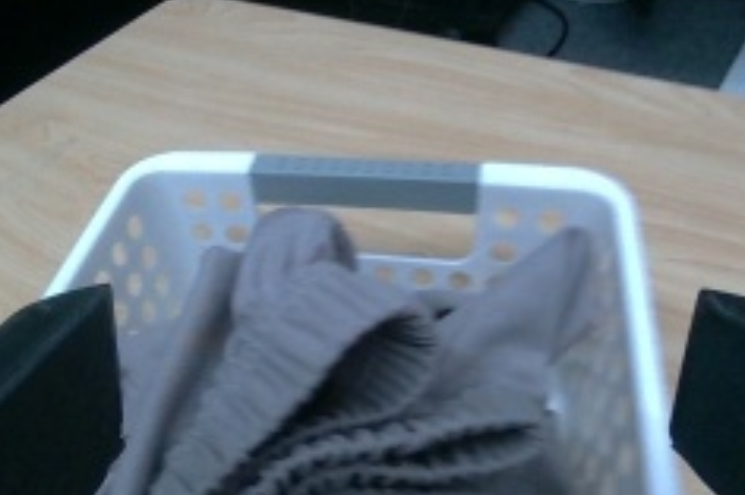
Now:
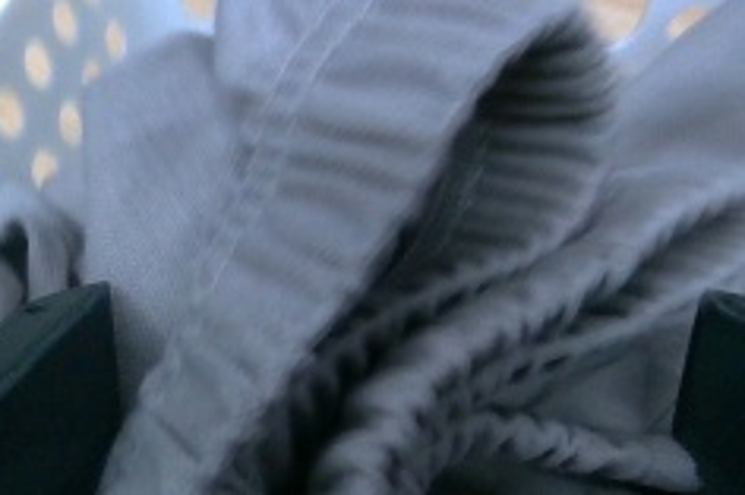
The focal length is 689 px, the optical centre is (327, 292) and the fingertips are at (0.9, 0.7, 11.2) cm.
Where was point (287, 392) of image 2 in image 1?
[237, 471]
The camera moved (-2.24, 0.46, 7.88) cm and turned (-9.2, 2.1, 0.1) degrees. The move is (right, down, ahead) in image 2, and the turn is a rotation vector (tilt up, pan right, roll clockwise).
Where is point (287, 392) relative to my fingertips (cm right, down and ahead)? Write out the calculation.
Match in image 1: (237, 471)
Lens distortion: small
With the camera's turn undone = (237, 471) rotated by (9.2, -2.1, -0.1) degrees = (214, 357)
Shift in x = 214 - 287 = -73 px
Pixels from centre = 214 - 327 = -113 px
Depth = (focal length · move right - pixels from centre · move ahead) / shift = (689 · (-2.24) - (-113) · 7.88) / (-73) = (-1543.36 - (-890.44)) / (-73) = -652.92 / (-73) = 8.9 cm
Right of the camera = (x - centre x) · depth / focal length = (287 - 327) · 8.9 / 689 = -0.5 cm
Down from the camera = (y - centre y) · depth / focal length = (392 - 292) · 8.9 / 689 = 1.3 cm
Offset = (right, down, depth) - fingertips = (-0.5, 1.3, 8.9) - (0.9, 0.7, 11.2) = (-1.4, 0.6, -2.3) cm
Between the fingers? yes
